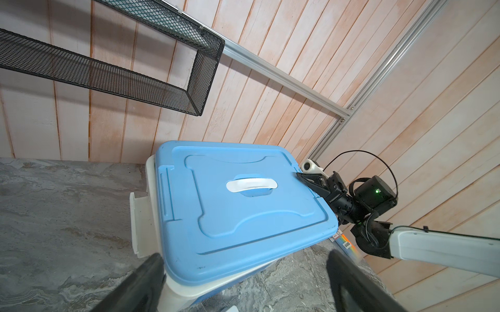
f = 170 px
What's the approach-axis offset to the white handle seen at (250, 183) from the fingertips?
0.229 m ahead.

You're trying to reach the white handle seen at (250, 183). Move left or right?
Right, that's it.

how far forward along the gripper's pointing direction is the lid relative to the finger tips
0.159 m more.

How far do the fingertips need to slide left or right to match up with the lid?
Roughly 0.004 m left for the lid.

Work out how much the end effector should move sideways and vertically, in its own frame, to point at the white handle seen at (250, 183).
The gripper should go 0.015 m right and 0.105 m down.

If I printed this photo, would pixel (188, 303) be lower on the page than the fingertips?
Yes.

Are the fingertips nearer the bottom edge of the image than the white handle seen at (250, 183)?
Yes.

